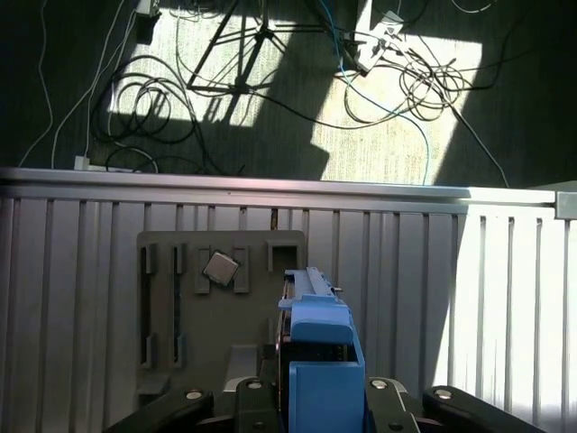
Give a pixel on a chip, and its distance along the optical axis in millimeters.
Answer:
(220,269), 432 millimeters

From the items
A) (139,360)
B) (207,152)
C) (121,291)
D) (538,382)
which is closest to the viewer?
(139,360)

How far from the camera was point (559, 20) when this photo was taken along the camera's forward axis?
1.39m

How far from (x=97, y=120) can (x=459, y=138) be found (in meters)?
1.35

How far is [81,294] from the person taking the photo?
1.445ft

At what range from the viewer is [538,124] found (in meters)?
1.37

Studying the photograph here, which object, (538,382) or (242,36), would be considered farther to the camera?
(242,36)

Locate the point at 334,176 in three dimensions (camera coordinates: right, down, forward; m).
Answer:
(0.173, -0.167, 1.329)

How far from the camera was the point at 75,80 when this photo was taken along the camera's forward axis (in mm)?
1277

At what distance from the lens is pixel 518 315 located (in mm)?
479

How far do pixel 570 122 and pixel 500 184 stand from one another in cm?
37.5

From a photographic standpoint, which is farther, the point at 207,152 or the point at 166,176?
the point at 207,152

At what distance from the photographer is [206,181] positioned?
454 millimetres

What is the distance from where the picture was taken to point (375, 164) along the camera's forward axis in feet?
4.41

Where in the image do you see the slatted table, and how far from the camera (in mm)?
(505, 299), 478 mm

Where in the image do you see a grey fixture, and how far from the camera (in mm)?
(161, 299), 436 mm

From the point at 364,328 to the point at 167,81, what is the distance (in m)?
1.19

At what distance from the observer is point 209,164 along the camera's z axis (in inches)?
51.05

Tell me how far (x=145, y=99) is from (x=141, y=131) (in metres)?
0.12

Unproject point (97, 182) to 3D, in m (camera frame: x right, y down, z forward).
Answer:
(-0.240, -0.048, 0.445)
